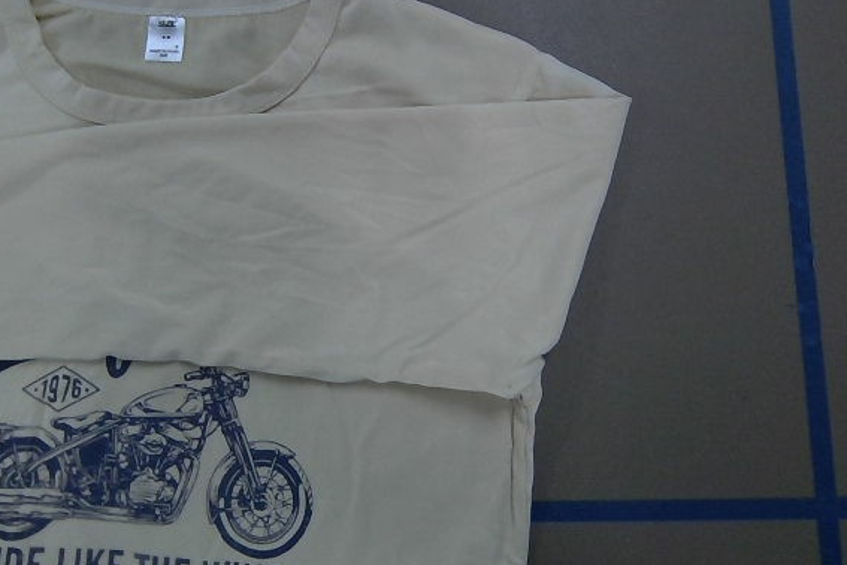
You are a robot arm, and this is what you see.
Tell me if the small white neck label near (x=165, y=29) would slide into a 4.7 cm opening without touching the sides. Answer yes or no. yes
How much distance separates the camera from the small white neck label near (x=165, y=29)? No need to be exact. 38 cm
